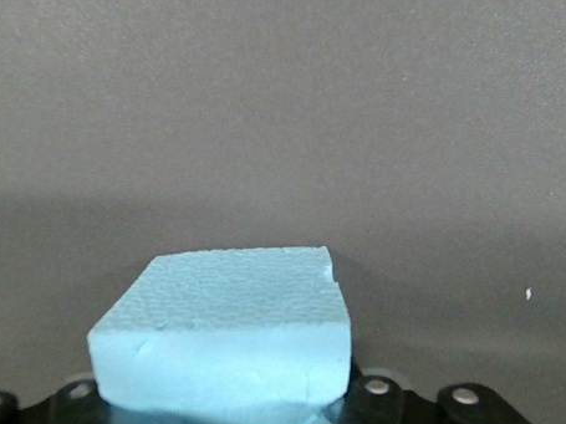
**Question:** With the gripper opened to 2 cm, will the blue block fit between the fingers? (Y/N)
**Answer:** N

